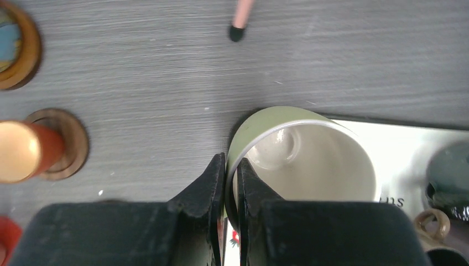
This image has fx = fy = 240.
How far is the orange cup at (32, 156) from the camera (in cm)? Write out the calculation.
Real span ≈ 5.4 cm
Edge pixels: (32, 123), (32, 176)
Span in the image = 176 - 123 = 53 px
Distance = focal length × real span / span in the image = 240 × 5.4 / 53 = 24.5 cm
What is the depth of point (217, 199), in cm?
8.1
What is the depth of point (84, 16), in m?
0.29
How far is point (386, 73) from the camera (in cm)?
30.1
